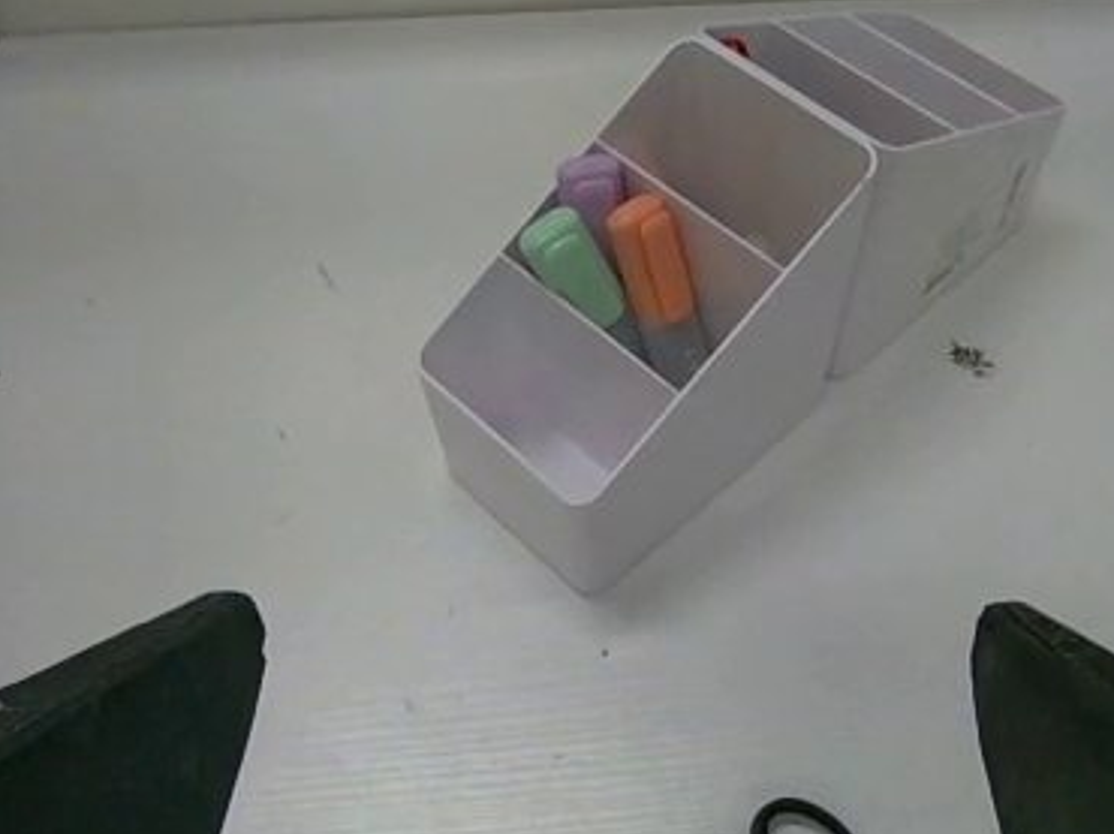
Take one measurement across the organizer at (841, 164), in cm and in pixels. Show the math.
Actual size ≈ 13.4 cm
Opposite edges: (608, 123), (832, 375)
Apparent size = √((832 - 608)² + (375 - 123)²) = 337 px
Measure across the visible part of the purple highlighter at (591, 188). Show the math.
Actual size ≈ 2.7 cm
Opposite edges: (591, 155), (591, 230)
Apparent size = 230 - 155 = 75 px
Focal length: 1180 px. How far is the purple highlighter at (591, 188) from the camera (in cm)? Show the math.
Depth = focal length × actual size / apparent size = 1180 × 2.7 / 75 = 42.5 cm
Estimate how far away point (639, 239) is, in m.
0.414
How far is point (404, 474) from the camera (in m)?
0.487
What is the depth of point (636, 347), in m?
0.443
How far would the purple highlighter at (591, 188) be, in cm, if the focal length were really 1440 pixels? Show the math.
Depth = focal length × actual size / apparent size = 1440 × 2.7 / 75 = 51.8 cm
